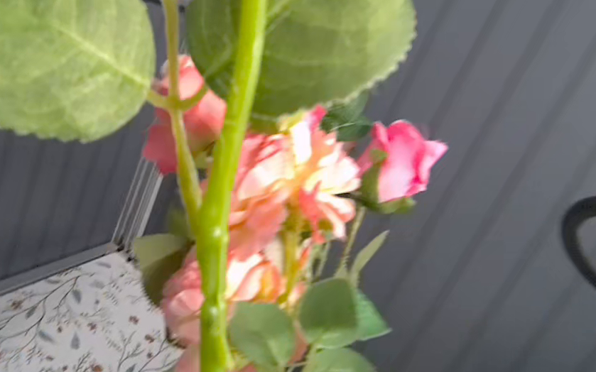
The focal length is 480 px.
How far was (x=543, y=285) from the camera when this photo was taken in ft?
2.245

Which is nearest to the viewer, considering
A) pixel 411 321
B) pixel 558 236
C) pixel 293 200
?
pixel 293 200

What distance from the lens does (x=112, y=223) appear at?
0.869m

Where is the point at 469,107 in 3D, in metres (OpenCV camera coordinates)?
(0.218, -0.099, 0.682)

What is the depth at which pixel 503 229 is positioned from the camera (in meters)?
0.690

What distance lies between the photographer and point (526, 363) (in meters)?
0.703

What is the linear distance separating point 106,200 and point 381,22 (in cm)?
82.1

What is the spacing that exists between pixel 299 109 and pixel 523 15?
653 millimetres

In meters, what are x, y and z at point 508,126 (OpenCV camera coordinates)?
(0.259, -0.073, 0.671)

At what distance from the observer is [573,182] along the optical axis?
657 mm

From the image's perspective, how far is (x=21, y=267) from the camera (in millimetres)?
697

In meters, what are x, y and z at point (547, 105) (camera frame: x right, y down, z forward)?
(0.297, -0.095, 0.654)

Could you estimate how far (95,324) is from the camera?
672 mm

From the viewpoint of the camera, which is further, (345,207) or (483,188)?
(483,188)

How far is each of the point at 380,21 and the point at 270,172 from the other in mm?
129

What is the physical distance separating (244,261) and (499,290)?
0.572 m

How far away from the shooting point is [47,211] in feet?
2.264

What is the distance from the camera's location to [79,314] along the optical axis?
672mm

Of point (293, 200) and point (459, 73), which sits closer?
point (293, 200)

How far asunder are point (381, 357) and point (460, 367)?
4.21 inches

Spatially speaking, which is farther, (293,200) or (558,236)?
(558,236)

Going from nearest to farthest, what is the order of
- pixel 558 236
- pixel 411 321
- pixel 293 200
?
pixel 293 200 < pixel 558 236 < pixel 411 321
